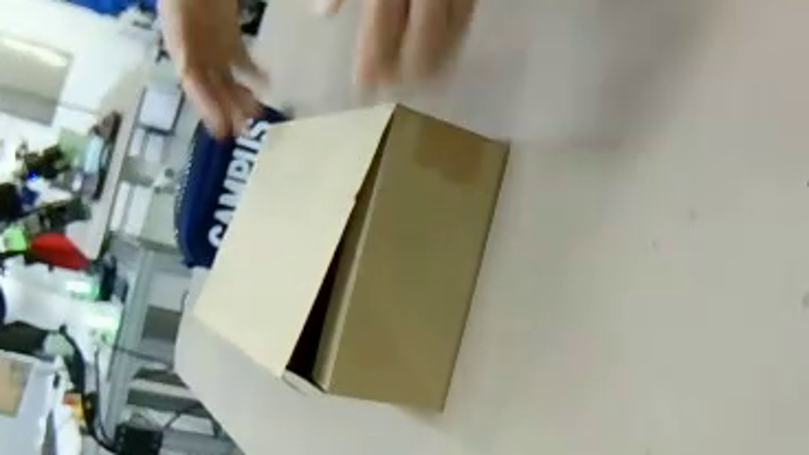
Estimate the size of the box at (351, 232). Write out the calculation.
Real size ≈ 18.2 cm
Opposite edges: (312, 384), (385, 106)
Size in pixels = √((385 − 312)² + (384 − 106)²) = 287 px
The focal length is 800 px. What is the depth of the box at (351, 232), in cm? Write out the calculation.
Distance = focal length × real size ÷ size in pixels = 800 × 18.2 ÷ 287 = 50.7 cm
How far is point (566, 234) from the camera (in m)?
0.45
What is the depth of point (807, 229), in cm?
31.5
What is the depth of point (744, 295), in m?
0.34
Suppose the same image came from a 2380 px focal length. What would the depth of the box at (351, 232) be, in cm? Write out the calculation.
Distance = focal length × real size ÷ size in pixels = 2380 × 18.2 ÷ 287 = 150.9 cm
